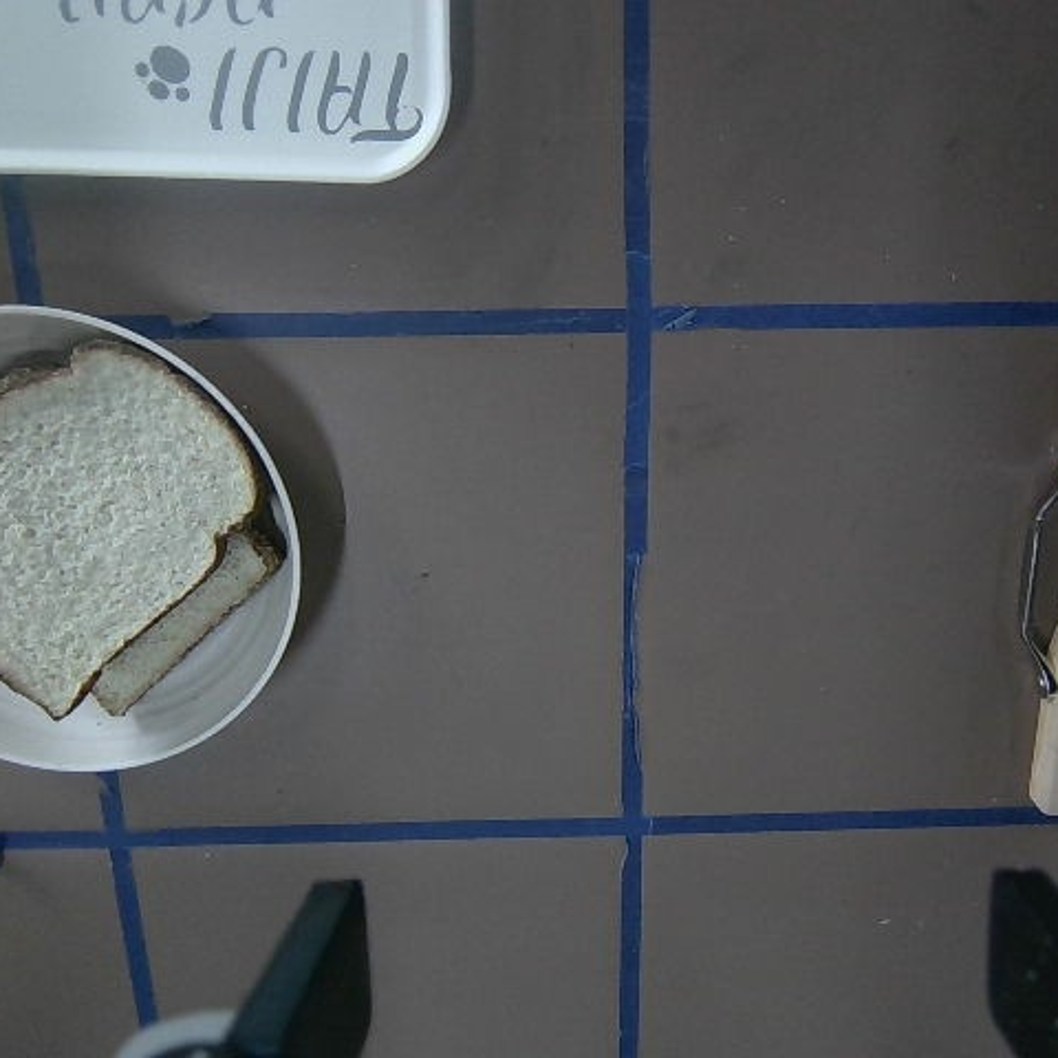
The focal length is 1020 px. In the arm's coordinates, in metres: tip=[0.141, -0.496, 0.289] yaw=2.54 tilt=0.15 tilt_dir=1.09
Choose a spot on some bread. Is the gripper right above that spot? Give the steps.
Bread: at (54, 527)
Going straight down, the gripper lands at: (611, 507)
Error right in the picture ≈ -0.220 m
Error up in the picture ≈ 0.006 m
Picture right, in the arm's axes = (cos(yaw), sin(yaw)) = (cos(2.54), sin(2.54)) = (-0.824, 0.566)
Picture up, in the arm's axes = (-sin(yaw), cos(yaw)) = (-0.566, -0.824)
Move = error right * picture right + error up * picture up = -0.220 * (-0.824, 0.566) + 0.006 * (-0.566, -0.824) = (0.178, -0.129) m
New position = tip + move = (0.141, -0.496) + (0.178, -0.129) = (0.319, -0.625) m
Length of the move = sqrt(0.178^2 + (-0.129)^2) = 0.220 m
Lined up (within 0.02 m)? 0.220 >= 0.02, so no
